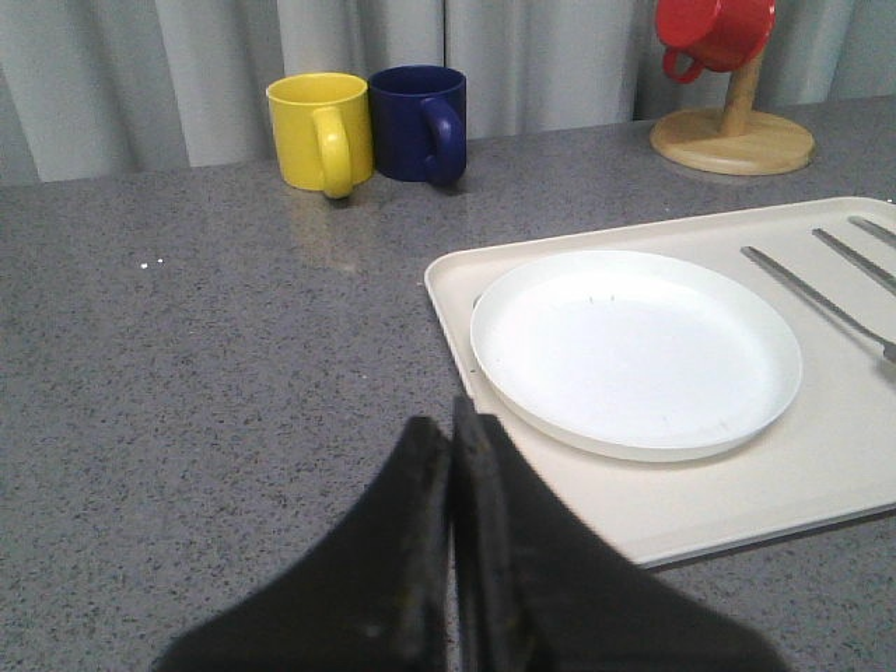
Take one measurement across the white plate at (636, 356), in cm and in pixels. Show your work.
Physical span ≈ 18.1 cm
Edges: (471, 335), (800, 376)
Span in the image = √((800 - 471)² + (376 - 335)²) = 332 px
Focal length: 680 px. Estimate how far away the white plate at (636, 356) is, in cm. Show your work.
Depth = focal length × physical span / span in the image = 680 × 18.1 / 332 = 37.1 cm
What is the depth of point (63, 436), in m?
0.372
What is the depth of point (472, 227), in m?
0.551
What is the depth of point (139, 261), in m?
0.522
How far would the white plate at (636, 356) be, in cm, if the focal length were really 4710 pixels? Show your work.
Depth = focal length × physical span / span in the image = 4710 × 18.1 / 332 = 256.8 cm
